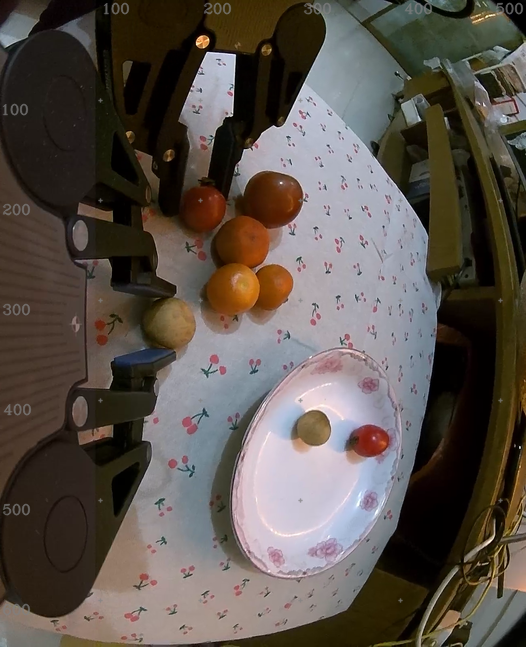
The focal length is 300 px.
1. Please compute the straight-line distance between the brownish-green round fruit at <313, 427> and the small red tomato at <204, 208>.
157 mm
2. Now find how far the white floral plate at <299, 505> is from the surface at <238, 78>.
288 mm
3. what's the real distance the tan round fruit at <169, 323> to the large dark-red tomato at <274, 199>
108 mm
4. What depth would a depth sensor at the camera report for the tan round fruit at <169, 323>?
142 mm
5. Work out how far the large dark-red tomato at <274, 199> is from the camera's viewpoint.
185 mm
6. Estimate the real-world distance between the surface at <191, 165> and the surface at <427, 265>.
361 mm
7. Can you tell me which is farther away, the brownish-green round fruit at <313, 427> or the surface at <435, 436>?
the surface at <435, 436>
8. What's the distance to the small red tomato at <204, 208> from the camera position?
167 mm
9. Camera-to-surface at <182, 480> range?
163 mm
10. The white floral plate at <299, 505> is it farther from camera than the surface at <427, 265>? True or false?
false
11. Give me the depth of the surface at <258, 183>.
185 mm
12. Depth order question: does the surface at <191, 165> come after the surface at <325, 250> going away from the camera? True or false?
false
